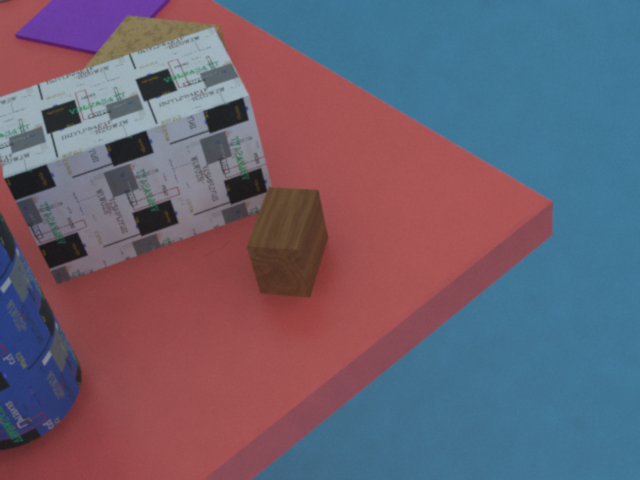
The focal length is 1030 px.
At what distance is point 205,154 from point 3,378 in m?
0.16

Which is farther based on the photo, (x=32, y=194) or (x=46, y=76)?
(x=46, y=76)

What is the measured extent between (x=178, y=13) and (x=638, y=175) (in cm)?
88.0

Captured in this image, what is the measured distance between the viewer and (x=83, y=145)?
1.671 ft

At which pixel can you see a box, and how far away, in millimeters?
(133,154), 519 millimeters

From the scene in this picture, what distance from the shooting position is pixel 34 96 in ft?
1.79

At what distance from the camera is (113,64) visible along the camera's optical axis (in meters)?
0.55

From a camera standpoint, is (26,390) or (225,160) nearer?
(26,390)

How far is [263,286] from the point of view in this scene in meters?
0.53

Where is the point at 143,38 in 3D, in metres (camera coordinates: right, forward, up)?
(-0.115, 0.673, 0.132)

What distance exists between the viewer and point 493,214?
0.55 m

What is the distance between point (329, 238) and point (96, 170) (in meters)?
0.13

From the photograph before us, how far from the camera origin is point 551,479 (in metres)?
1.12

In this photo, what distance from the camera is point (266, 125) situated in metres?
0.63

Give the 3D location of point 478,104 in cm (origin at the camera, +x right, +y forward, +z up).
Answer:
(24.2, 157.4, 20.7)

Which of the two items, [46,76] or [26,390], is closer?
[26,390]

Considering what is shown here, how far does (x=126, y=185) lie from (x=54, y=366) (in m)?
0.11

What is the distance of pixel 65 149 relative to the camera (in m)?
0.51
